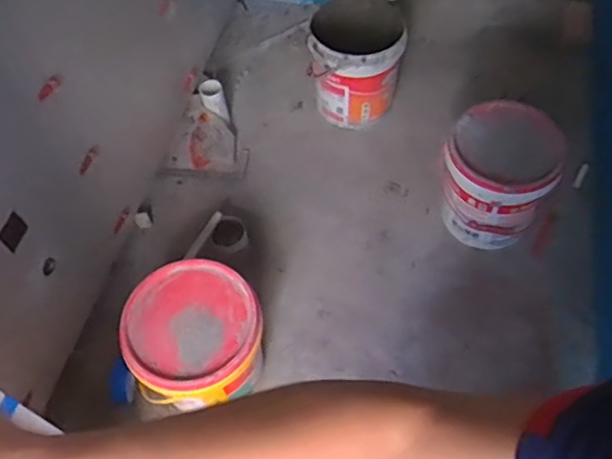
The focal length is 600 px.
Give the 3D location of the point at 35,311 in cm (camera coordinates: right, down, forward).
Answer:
(-64.5, 19.6, 145.1)

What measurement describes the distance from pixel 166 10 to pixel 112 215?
653mm

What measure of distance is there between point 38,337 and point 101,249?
0.320 m

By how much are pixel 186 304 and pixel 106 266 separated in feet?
1.338

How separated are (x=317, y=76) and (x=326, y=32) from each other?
0.510 ft

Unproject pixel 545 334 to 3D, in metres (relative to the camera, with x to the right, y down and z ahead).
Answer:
(0.676, 0.296, 1.679)

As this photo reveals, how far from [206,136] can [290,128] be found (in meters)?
0.294

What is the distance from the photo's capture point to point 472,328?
177.5cm

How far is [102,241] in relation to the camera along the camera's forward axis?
171.6 centimetres

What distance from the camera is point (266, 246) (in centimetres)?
192.8

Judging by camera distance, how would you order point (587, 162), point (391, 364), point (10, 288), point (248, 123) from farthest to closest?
point (248, 123) → point (587, 162) → point (391, 364) → point (10, 288)

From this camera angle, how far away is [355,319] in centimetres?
176.3

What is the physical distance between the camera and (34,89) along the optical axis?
138.7 cm

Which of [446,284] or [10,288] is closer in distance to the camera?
[10,288]

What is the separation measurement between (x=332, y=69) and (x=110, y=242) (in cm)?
87.8

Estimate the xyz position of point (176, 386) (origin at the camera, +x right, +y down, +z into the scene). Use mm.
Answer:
(-285, 344, 1327)

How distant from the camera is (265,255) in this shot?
1.922 m

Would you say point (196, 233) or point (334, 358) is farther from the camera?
point (196, 233)

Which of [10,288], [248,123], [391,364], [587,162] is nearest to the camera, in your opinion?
[10,288]

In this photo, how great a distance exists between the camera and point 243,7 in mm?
2373

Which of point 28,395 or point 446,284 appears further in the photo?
point 446,284

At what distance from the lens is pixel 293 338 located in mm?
1760

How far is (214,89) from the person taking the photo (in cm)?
202.0
